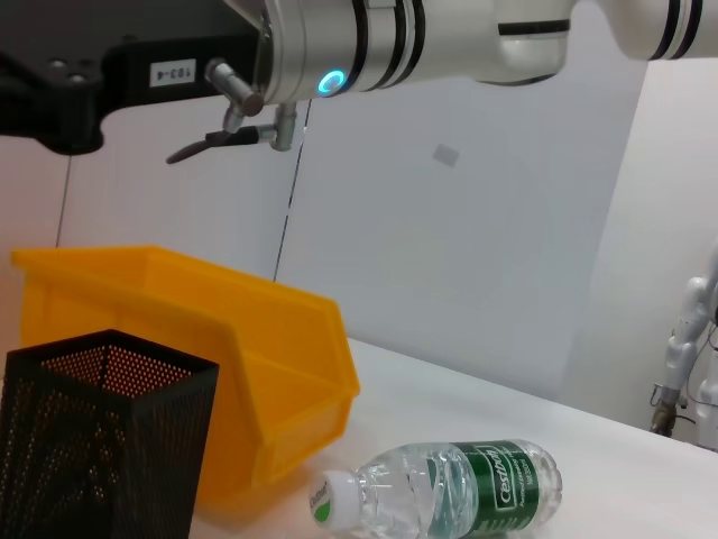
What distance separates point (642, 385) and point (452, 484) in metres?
2.398

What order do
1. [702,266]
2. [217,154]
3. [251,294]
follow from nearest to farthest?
1. [251,294]
2. [217,154]
3. [702,266]

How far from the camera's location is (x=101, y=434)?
0.981 feet

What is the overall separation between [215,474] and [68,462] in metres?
0.123

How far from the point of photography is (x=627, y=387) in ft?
8.505

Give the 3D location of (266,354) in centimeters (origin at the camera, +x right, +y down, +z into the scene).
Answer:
(-6.6, 6.5, 53.7)

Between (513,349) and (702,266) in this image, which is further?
(702,266)

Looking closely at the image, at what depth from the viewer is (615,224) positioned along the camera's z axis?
2565 millimetres

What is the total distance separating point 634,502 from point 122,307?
0.443 m

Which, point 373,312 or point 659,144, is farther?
point 659,144

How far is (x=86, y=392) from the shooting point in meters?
0.299

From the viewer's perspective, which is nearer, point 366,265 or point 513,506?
point 513,506

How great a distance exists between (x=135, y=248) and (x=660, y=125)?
7.708 feet

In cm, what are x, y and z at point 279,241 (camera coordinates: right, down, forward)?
(-9.8, -4.2, 94.4)

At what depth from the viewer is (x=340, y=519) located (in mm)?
393

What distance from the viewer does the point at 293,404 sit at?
0.525 m

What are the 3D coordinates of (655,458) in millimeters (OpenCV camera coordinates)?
(309, 189, 701)

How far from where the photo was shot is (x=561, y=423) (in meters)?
0.744

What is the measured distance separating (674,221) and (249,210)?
6.855 ft

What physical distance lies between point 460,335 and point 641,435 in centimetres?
23.5

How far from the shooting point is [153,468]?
32.1 centimetres

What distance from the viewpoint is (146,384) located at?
1.217 feet

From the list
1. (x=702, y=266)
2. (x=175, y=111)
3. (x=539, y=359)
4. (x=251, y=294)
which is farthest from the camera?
(x=702, y=266)
